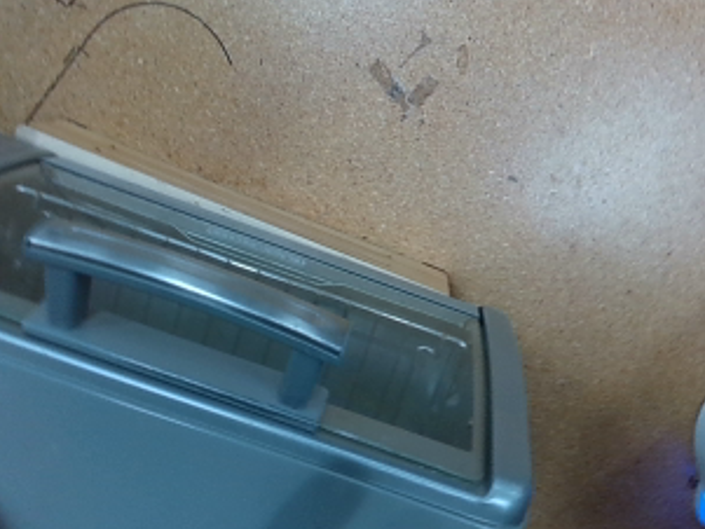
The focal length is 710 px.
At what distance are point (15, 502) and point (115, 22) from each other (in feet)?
1.11

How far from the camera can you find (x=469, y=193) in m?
0.51

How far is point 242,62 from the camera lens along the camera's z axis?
20.08 inches

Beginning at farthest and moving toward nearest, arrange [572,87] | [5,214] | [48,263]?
[572,87], [5,214], [48,263]

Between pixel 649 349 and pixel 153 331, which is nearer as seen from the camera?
pixel 153 331

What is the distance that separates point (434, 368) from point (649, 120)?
0.24 metres

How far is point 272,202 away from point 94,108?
0.474ft

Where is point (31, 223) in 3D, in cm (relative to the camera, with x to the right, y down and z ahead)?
(-18.2, -2.3, 41.4)

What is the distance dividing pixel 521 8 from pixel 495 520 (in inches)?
13.33

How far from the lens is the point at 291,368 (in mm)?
294

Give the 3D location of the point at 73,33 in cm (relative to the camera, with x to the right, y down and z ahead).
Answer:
(-19.8, -16.4, 51.8)

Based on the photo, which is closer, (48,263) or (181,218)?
(48,263)

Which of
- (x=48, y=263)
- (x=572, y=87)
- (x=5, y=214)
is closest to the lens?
(x=48, y=263)

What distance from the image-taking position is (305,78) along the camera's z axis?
1.667 feet

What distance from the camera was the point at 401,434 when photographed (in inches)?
12.45

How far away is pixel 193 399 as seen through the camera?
0.30 metres

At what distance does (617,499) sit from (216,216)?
375 mm

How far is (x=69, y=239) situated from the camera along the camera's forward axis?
11.29 inches

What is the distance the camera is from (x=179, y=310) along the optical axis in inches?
16.18

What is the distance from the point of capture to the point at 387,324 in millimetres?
411

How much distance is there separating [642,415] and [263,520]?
1.131ft

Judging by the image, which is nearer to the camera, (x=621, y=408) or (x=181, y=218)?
(x=181, y=218)

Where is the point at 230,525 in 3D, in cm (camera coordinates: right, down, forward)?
(-5.2, 11.2, 31.1)
